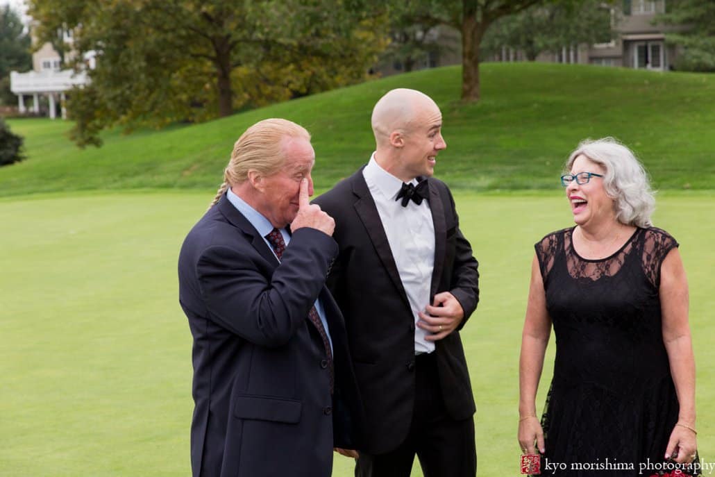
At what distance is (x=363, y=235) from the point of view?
3812 mm

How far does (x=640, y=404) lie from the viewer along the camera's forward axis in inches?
147

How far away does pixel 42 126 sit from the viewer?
64.4 metres

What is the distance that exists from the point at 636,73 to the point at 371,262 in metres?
28.4

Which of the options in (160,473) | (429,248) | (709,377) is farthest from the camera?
(709,377)

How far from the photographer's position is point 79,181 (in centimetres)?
2330

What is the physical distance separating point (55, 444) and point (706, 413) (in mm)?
3597

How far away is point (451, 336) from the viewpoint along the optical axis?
13.0ft

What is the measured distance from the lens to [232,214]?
3.32 m

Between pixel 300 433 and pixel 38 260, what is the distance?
8759 millimetres

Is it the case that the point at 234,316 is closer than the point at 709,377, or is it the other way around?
the point at 234,316

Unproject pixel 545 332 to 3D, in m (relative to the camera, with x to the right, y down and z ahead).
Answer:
(0.75, 0.38, 4.03)

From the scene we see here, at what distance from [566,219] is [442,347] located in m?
8.71

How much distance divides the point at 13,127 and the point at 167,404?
64.0 metres

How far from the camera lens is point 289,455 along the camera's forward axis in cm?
327

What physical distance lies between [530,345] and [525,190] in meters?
12.8

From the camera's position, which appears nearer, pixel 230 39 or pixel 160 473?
pixel 160 473

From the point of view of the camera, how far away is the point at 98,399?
6344 mm

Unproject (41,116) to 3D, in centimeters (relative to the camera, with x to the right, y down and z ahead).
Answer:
(-2432, -936, 7756)

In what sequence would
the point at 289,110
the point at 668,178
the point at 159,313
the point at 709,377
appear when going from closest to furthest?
the point at 709,377
the point at 159,313
the point at 668,178
the point at 289,110

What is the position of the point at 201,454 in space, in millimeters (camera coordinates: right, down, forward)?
(-519, 719, 3354)

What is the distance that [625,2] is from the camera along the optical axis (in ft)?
190

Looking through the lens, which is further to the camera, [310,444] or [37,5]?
[37,5]
